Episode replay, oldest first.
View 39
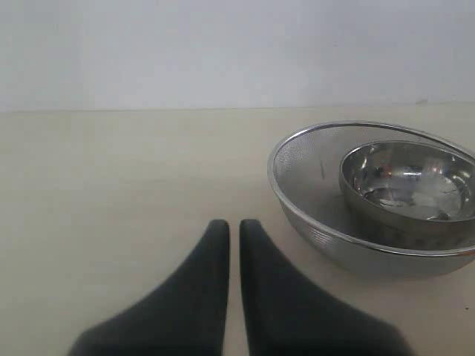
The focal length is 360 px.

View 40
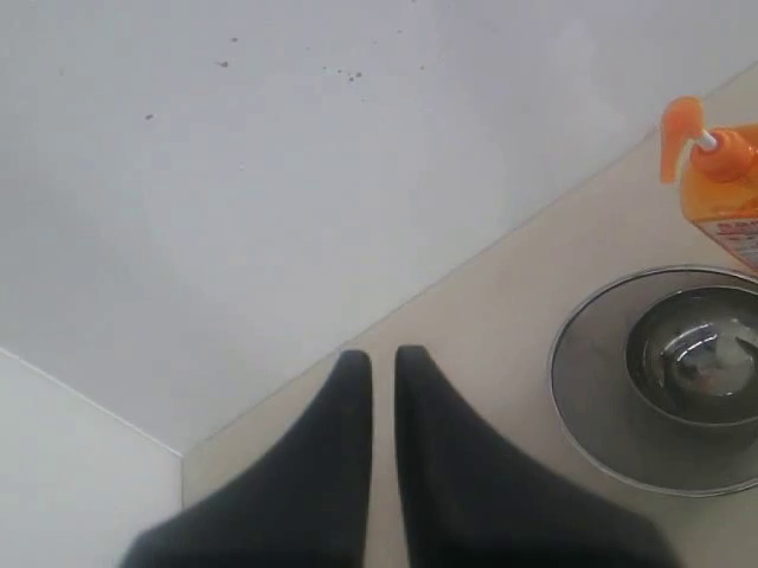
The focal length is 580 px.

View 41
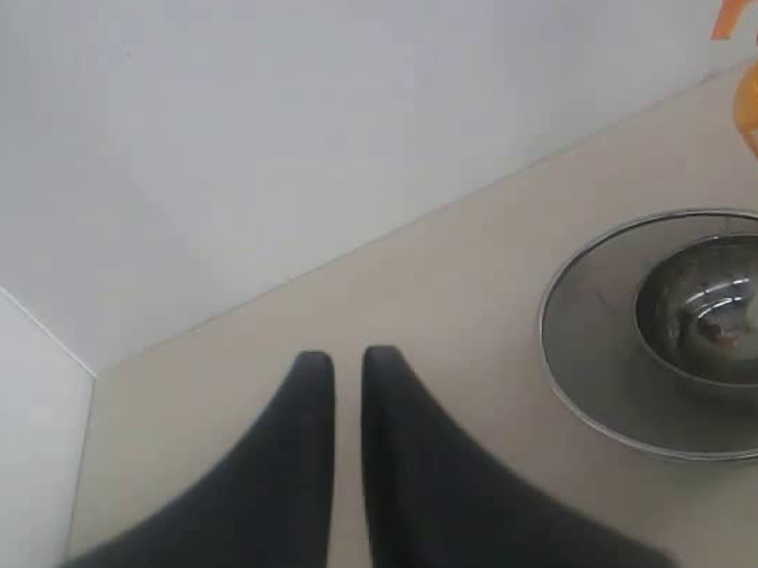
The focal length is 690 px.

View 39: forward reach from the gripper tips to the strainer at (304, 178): 26.3 cm.
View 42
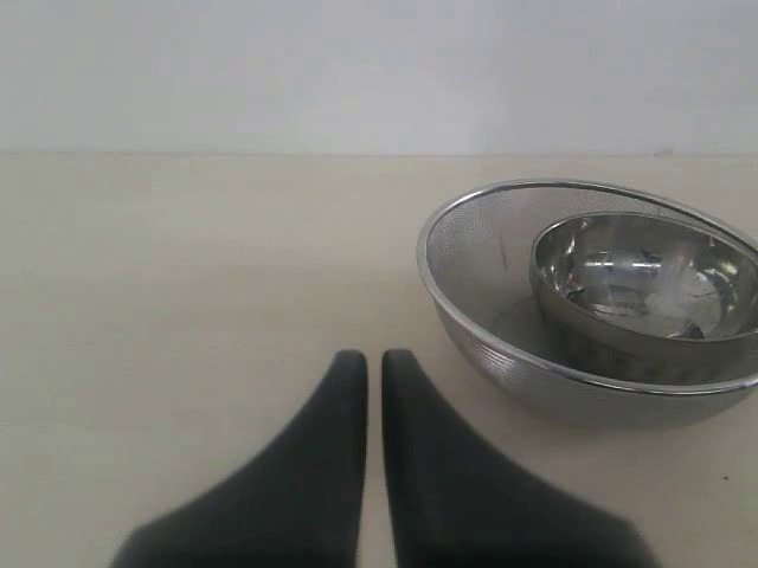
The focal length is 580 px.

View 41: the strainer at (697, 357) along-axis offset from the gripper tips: 32.8 cm.
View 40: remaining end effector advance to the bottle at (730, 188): 31.7 cm.
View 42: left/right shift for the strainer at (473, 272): 6.3 cm right.
